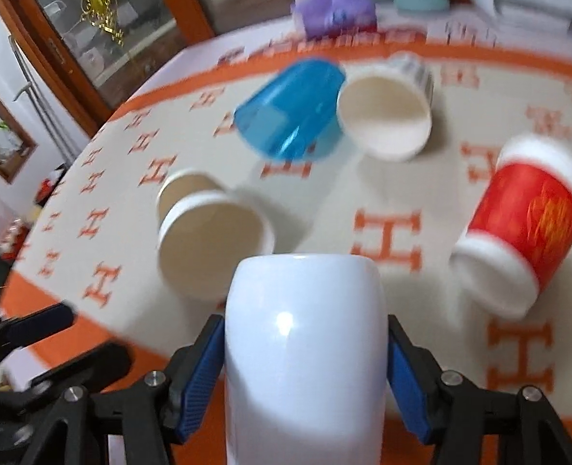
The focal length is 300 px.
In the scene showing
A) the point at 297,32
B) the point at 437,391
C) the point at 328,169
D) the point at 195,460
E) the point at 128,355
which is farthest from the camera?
the point at 297,32

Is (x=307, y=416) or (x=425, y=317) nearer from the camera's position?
(x=307, y=416)

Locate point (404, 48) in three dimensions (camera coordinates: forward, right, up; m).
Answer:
(0.327, 0.160, 0.257)

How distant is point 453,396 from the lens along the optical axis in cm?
6.2

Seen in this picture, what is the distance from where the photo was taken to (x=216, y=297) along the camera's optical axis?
18.7 centimetres

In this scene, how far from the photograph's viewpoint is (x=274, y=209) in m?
0.227

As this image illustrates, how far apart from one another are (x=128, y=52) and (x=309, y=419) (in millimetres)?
1798

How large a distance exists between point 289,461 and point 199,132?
0.350 metres

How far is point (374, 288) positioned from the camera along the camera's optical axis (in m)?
0.099

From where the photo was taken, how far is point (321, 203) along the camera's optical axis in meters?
0.216

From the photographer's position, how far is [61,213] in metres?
0.387

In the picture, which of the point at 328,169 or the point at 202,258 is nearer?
the point at 202,258

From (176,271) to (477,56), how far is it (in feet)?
1.377

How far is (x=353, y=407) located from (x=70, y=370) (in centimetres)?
11.1

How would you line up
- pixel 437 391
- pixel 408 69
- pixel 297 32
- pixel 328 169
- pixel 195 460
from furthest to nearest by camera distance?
pixel 297 32 > pixel 328 169 > pixel 408 69 > pixel 195 460 > pixel 437 391

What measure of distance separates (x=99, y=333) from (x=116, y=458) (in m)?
0.112

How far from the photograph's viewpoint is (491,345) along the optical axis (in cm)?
12.3

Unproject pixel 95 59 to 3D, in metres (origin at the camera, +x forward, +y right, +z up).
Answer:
(1.093, -0.995, 0.895)

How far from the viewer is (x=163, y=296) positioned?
215mm

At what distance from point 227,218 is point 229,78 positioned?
35.4 centimetres

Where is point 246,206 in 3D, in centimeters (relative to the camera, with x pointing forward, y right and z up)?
(16.3, -2.2, 1.5)

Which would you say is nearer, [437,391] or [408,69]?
[437,391]

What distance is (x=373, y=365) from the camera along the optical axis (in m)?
0.088
